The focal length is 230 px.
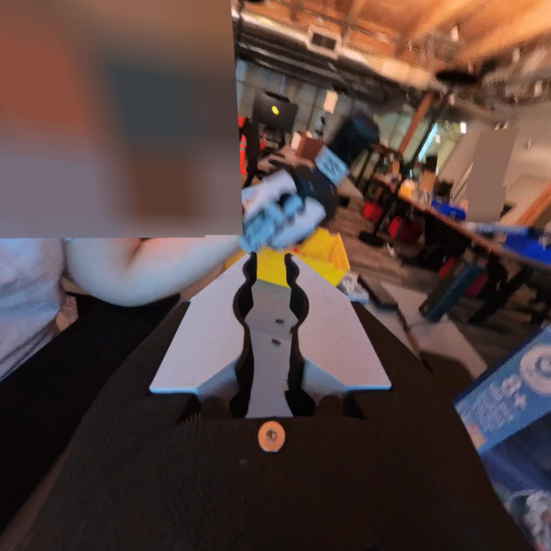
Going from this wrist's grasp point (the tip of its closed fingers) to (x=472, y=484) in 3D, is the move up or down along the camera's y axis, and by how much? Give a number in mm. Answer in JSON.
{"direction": "down", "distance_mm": 55}

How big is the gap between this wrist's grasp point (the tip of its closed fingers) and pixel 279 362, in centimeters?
27.8

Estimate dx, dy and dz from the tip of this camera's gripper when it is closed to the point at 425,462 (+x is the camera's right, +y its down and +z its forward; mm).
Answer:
(32, 51, -107)

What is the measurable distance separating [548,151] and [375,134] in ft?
23.011

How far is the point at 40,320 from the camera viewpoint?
279 mm

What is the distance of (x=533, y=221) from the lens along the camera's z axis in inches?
99.33

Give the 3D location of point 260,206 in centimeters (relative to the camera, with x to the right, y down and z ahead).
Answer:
(-1.4, -6.5, 21.9)

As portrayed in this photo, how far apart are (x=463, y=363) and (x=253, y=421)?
2.058 ft

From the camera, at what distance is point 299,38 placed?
485.9 cm

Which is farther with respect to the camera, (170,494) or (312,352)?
(312,352)

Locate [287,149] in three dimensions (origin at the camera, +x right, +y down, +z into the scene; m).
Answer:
(0.177, -1.921, 3.514)

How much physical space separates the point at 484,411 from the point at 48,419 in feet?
1.544

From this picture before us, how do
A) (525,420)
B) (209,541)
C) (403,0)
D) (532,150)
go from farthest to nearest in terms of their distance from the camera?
(532,150), (403,0), (525,420), (209,541)

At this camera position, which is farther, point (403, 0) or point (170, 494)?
point (403, 0)

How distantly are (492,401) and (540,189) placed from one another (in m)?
6.582

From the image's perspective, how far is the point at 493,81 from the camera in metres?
4.203

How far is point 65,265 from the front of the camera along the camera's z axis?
12.01 inches

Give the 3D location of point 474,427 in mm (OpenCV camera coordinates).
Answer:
(235, 179, 273)

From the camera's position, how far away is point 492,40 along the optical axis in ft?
13.291

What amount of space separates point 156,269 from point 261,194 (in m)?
0.196

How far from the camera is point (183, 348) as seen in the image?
0.246 ft

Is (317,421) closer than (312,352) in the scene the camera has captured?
Yes

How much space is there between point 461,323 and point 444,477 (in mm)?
2638

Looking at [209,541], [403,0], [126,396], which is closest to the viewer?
[209,541]

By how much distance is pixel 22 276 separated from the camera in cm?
24.8

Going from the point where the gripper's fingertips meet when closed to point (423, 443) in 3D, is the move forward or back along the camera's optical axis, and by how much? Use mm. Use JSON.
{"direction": "back", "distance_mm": 101}

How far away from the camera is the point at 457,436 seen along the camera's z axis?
54mm
